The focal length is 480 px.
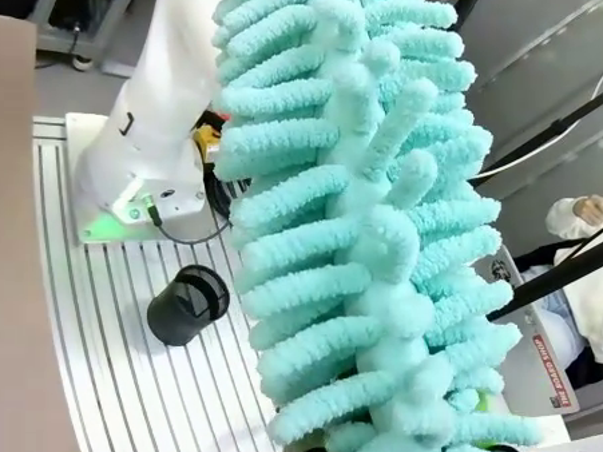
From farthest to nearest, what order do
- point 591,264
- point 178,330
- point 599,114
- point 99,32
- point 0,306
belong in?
point 599,114 → point 99,32 → point 178,330 → point 0,306 → point 591,264

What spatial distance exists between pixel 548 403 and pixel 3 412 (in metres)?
0.869

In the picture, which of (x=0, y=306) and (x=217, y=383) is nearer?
(x=0, y=306)

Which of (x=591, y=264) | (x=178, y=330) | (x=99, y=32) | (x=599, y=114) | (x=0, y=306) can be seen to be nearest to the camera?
(x=591, y=264)

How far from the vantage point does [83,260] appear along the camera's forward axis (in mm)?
534

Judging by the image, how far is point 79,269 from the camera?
20.57 inches

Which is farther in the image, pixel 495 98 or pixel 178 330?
pixel 495 98

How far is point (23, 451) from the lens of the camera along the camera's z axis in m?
0.350

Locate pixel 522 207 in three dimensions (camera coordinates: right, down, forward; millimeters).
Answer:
(1085, -110, 2218)

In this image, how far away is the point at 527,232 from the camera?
86.83 inches

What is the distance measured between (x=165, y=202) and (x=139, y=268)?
0.087 metres

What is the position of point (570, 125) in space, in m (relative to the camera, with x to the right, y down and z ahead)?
(0.703, -0.289, 1.132)

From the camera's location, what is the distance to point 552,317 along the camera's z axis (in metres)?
1.239

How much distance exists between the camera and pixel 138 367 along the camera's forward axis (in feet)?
1.642

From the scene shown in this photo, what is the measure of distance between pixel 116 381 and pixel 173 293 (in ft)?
0.373

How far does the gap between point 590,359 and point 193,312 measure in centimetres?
136.1

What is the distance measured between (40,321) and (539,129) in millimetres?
2367

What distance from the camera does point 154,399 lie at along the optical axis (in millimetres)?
488

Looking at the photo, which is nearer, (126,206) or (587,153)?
(126,206)

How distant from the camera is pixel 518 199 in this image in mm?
2231

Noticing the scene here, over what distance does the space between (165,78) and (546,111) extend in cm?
224.5

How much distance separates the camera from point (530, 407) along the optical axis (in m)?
0.790

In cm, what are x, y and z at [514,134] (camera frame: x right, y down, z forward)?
(107.7, -49.6, 229.4)
